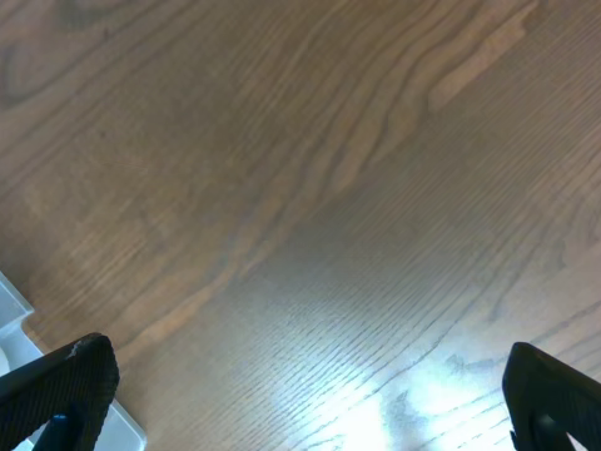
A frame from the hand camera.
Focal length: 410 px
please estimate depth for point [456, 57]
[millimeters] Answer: Approx. 340 mm.
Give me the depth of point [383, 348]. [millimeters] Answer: Approx. 372 mm.
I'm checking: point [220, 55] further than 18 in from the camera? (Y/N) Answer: N.
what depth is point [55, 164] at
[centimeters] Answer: Approx. 36.7 cm.
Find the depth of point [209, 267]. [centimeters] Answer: Approx. 37.1 cm.
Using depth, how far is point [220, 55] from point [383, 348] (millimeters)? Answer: Approx. 298 mm.
